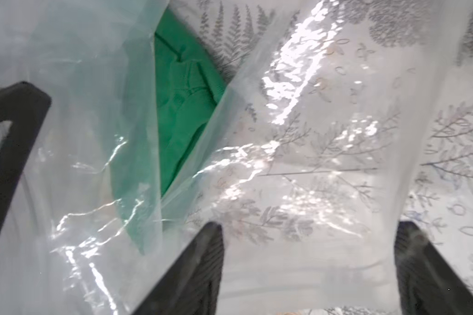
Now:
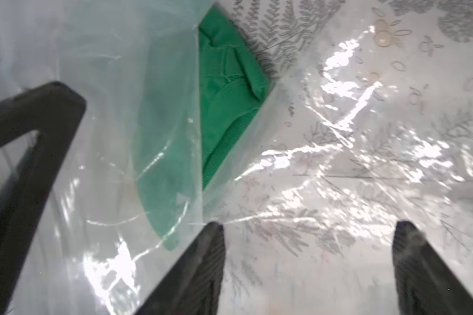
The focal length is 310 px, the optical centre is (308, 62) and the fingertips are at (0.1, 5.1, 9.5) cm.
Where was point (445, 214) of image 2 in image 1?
[384, 197]
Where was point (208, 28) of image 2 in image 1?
[176, 45]
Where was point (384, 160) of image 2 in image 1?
[332, 154]
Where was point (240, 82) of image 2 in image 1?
[202, 92]
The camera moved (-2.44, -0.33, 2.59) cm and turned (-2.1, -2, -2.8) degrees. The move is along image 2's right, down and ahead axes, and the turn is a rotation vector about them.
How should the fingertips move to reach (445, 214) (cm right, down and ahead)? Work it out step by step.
Same point in image 1: (384, 197)
Lens distortion: small
Corrected for the turn = (384, 197) rotated by (2.1, 2, 2.8) degrees = (388, 189)
Disparity in x = 388 - 445 = -57 px
Pixels from centre = 388 - 308 = 80 px
Depth = (focal length × move right - pixels from centre × move ahead) / disparity = (310 × (-2.44) - 80 × 2.59) / (-57) = (-756.4 - 207.2) / (-57) = -963.6 / (-57) = 16.9 cm
Right of the camera ≈ 7.5 cm
Down from the camera ≈ 7.7 cm
From the fingertips = (right, down, depth) - fingertips = (7.5, 7.7, 16.9) - (0.1, 5.1, 9.5) = (7.4, 2.6, 7.4) cm
Between the fingers? no
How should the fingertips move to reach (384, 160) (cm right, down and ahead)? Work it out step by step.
Same point in image 1: (332, 154)
Lens distortion: small
Corrected for the turn = (332, 154) rotated by (2.1, 2, 2.8) degrees = (338, 143)
Disparity in x = 338 - 384 = -46 px
Pixels from centre = 338 - 308 = 30 px
Depth = (focal length × move right - pixels from centre × move ahead) / disparity = (310 × (-2.44) - 30 × 2.59) / (-46) = (-756.4 - 77.7) / (-46) = -834.1 / (-46) = 18.1 cm
Right of the camera ≈ 4.4 cm
Down from the camera ≈ 5.3 cm
From the fingertips = (right, down, depth) - fingertips = (4.4, 5.3, 18.1) - (0.1, 5.1, 9.5) = (4.3, 0.2, 8.6) cm
Between the fingers? no
